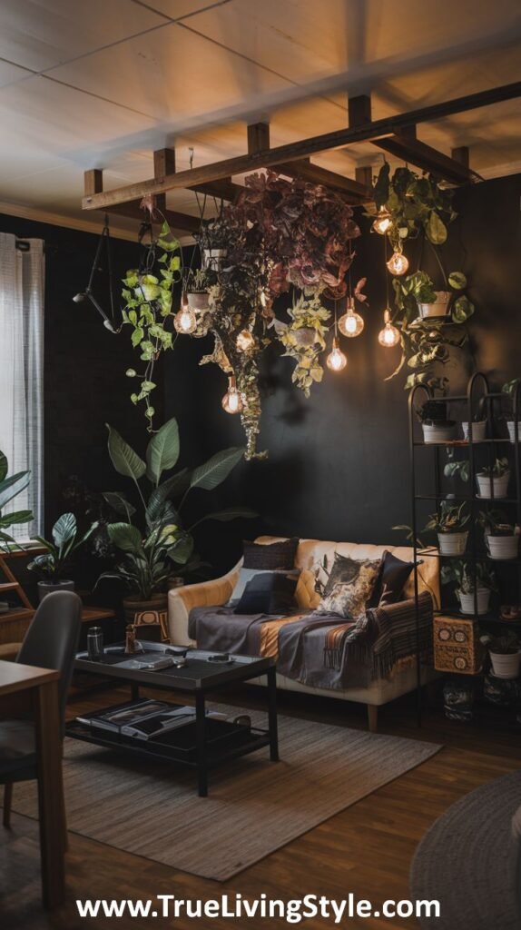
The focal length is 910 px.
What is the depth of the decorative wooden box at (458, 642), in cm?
494.5
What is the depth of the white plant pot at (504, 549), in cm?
483.2
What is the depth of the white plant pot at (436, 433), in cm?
511.7
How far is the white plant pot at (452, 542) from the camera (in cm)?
499.6
